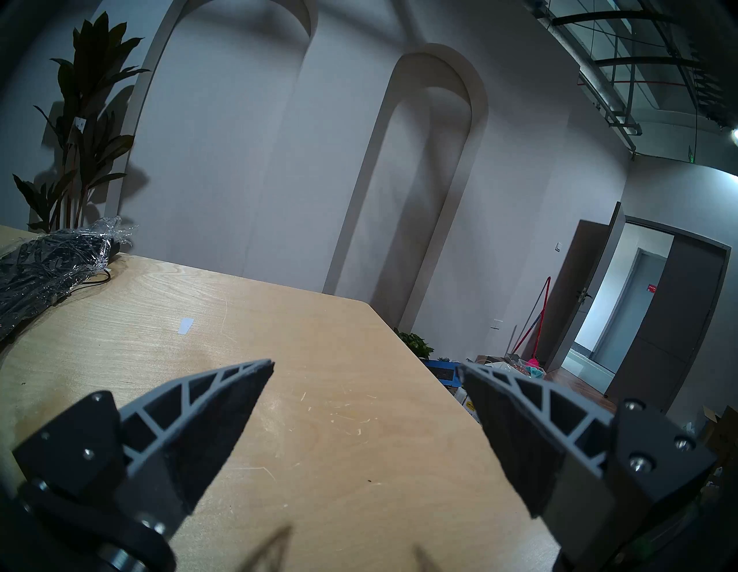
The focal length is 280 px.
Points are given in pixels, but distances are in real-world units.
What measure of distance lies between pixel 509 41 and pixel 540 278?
2.259 meters

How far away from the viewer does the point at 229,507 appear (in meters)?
0.162

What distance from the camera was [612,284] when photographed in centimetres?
438.0

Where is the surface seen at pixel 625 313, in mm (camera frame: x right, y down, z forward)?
(4525, 507, 4192)

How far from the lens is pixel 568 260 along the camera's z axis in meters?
2.984

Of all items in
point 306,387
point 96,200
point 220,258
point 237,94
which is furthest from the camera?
point 220,258

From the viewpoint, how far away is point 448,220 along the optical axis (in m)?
2.077

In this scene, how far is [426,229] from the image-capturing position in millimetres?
2192

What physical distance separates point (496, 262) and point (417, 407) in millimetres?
2258

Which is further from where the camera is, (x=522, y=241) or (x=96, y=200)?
(x=522, y=241)

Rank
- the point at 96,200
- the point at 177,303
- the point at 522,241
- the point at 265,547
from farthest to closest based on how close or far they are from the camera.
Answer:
1. the point at 522,241
2. the point at 96,200
3. the point at 177,303
4. the point at 265,547

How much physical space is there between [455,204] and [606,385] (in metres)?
3.713

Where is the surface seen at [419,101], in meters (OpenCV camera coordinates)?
(0.380, -1.267, 1.832)

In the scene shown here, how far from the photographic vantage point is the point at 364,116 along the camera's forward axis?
1568 mm

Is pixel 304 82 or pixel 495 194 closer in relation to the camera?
pixel 304 82

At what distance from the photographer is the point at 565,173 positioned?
2558 mm

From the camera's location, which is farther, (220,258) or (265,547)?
(220,258)

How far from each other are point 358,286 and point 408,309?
1.571 feet

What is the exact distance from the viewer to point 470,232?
6.949 ft

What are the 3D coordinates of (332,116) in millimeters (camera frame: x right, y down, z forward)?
(-182, -943, 1509)

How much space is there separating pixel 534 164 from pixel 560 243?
3.785 feet

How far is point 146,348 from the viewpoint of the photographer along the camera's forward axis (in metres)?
0.275

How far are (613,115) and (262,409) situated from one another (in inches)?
165.86
